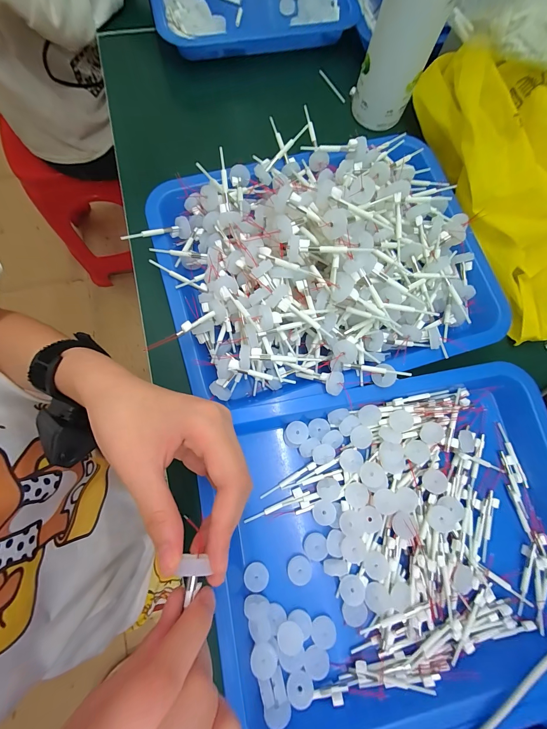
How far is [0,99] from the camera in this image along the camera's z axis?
531 millimetres

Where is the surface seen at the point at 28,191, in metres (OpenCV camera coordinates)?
(-0.626, -0.442, 0.734)

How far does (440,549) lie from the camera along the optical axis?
252 mm

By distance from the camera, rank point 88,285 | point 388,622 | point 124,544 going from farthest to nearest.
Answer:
point 88,285
point 124,544
point 388,622

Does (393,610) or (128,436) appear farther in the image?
(393,610)

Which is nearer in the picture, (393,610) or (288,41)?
(393,610)

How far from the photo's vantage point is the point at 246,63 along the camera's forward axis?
1.283ft

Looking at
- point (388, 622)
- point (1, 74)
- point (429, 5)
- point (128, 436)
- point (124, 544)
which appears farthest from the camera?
point (1, 74)

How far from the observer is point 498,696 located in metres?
0.22

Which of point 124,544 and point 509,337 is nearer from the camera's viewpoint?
point 509,337

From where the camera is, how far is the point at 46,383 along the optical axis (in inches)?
8.60

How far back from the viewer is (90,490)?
0.34 metres

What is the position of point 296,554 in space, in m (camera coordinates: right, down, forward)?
(0.020, 0.171, 0.259)

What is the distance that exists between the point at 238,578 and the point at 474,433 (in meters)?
0.26

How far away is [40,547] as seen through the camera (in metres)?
0.27

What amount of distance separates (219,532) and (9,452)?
220 millimetres

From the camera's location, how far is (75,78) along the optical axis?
0.54m

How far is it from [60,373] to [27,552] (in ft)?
0.58

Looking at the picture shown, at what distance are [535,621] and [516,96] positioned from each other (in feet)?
1.67

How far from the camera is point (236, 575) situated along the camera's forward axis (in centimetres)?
25.3

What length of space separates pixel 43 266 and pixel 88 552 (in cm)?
126.8

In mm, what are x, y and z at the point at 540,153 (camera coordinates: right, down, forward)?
(263, -208, 283)

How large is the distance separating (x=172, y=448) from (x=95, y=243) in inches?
51.34
